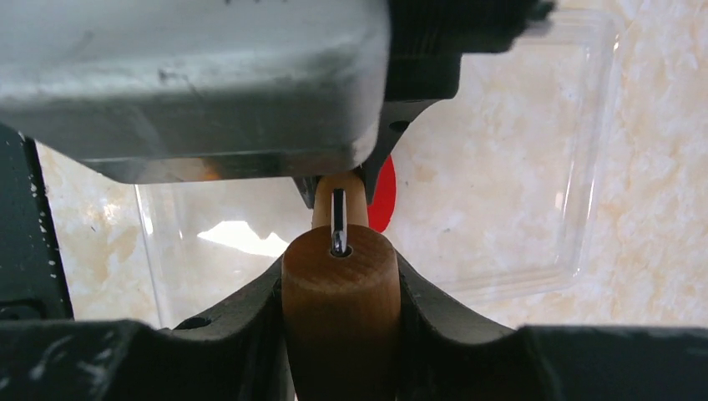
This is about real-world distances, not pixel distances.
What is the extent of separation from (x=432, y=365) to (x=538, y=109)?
1.004 ft

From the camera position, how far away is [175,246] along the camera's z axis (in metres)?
0.27

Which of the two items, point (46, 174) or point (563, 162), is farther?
point (563, 162)

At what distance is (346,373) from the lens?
91mm

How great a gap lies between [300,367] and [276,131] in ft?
0.23

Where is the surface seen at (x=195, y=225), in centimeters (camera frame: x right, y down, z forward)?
(-12.0, 1.7, 27.3)

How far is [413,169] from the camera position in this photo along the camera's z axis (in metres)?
0.30

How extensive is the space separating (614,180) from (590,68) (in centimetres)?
11.3

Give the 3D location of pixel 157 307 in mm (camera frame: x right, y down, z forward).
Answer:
(-156, 83, 284)

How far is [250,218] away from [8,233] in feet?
0.53

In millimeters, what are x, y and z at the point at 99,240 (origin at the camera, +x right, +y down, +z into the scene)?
(-186, 27, 261)

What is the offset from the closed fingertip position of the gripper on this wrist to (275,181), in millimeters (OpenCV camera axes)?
(-56, -37, 129)

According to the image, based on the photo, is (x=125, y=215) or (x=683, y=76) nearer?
(x=125, y=215)

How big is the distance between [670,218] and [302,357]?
0.46m

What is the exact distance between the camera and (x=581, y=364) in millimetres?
32

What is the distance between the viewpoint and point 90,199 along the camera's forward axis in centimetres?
25.3

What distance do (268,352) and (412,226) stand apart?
0.24 meters

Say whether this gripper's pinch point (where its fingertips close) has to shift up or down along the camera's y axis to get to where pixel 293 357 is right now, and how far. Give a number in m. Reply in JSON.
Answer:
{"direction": "down", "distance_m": 0.019}

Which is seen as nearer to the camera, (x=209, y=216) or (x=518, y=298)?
(x=209, y=216)

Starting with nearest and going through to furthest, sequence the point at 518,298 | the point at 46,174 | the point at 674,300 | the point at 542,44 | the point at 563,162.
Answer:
the point at 46,174
the point at 542,44
the point at 563,162
the point at 518,298
the point at 674,300

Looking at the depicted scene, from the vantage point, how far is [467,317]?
0.262 ft

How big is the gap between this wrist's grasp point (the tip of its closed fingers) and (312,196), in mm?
47

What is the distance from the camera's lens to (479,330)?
6.9cm

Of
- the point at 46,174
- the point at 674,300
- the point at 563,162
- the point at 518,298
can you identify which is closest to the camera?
the point at 46,174

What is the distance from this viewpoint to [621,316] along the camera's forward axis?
405mm

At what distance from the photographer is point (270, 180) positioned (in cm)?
27.7

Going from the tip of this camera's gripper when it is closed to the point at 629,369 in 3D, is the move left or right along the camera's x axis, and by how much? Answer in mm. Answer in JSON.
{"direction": "right", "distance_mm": 28}
